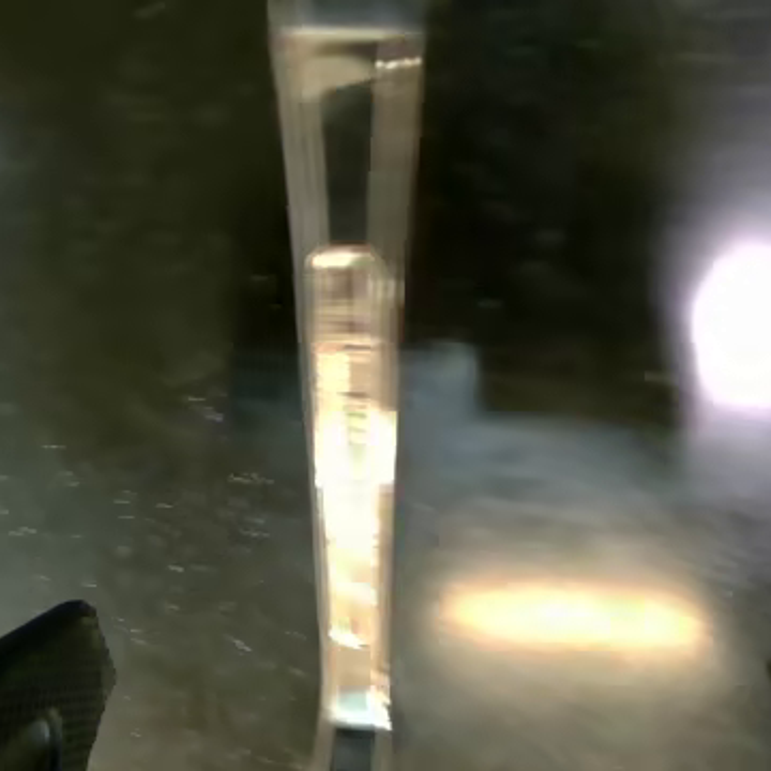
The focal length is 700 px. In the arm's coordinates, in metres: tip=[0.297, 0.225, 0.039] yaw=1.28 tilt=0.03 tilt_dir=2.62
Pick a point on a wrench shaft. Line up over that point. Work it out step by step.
Wrench shaft: pixel (350, 431)
Going straight down, the gripper lands at: (436, 507)
Error right in the image: about -0.015 m
Error up in the image: about 0.015 m
Image right, in the arm's axes = (cos(yaw), sin(yaw)) = (cos(1.28), sin(1.28)) = (0.287, 0.958)
Image up, in the arm's axes = (-sin(yaw), cos(yaw)) = (-0.958, 0.287)
Move = error right * image right + error up * image up = -0.015 * (0.287, 0.958) + 0.015 * (-0.958, 0.287) = (-0.019, -0.010) m
Goal = tip + move = (0.297, 0.225) + (-0.019, -0.010) = (0.278, 0.215) m
Distance to move = sqrt((-0.019)^2 + (-0.010)^2) = 0.021 m
Lined up before the move (within 0.02 m)? 0.021 >= 0.02, so no
